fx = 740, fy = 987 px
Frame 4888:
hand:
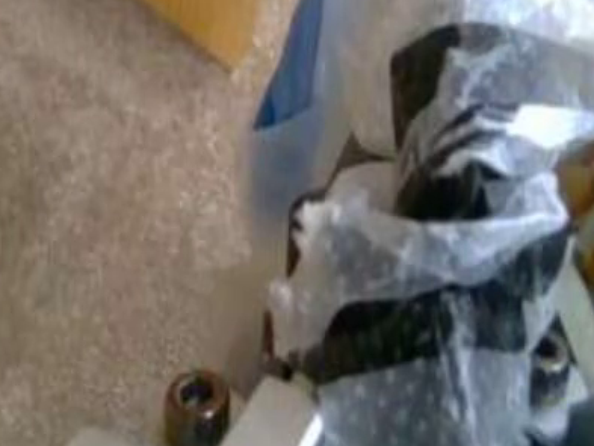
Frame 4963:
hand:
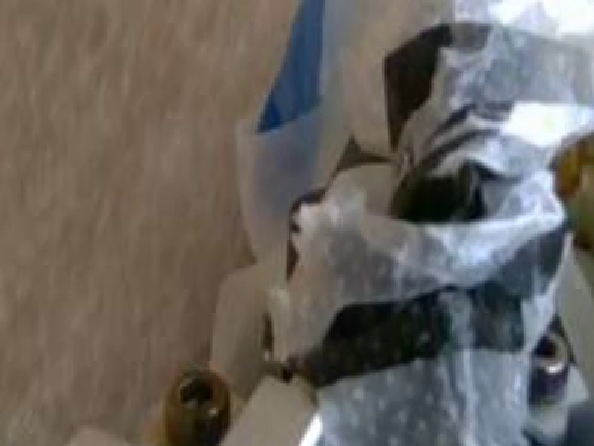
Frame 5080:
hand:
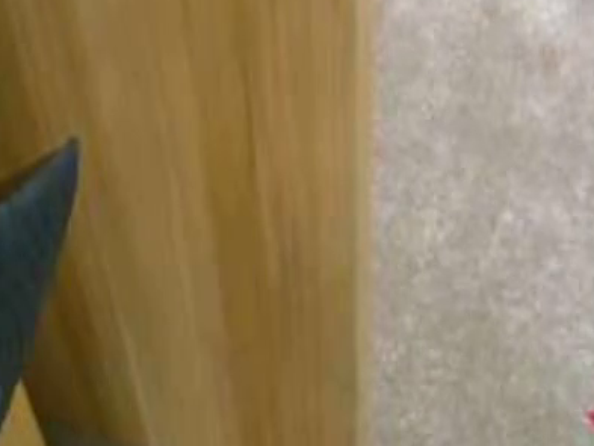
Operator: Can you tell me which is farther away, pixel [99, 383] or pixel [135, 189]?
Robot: Pixel [99, 383].
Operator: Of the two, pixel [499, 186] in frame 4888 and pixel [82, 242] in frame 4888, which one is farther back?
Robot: Pixel [82, 242] in frame 4888.
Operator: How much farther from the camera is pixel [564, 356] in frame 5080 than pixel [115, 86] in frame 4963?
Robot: 306 mm.
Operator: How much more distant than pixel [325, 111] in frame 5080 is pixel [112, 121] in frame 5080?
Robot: 54 mm.
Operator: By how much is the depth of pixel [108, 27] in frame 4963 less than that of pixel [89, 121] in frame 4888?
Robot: 124 mm.
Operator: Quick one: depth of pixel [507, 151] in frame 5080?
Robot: 807 mm.
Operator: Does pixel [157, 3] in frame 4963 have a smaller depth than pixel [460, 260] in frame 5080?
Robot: Yes.
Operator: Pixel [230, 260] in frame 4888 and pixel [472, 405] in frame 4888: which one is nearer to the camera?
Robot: Pixel [472, 405] in frame 4888.
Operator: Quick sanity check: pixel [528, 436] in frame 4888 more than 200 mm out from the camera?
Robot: No.
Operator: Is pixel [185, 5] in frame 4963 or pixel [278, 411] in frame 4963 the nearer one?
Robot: Pixel [278, 411] in frame 4963.
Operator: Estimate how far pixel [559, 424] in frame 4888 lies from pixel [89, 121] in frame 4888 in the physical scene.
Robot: 415 mm.
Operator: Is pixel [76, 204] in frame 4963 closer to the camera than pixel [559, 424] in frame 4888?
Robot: No.
